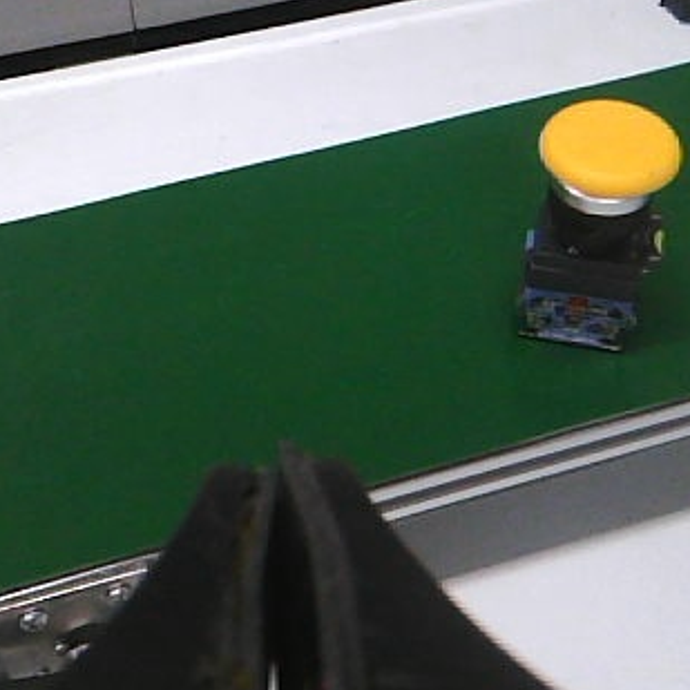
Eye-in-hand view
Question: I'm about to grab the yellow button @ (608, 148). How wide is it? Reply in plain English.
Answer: About 37 mm, judging by the image.

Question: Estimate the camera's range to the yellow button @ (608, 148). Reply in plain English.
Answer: About 307 mm from the camera.

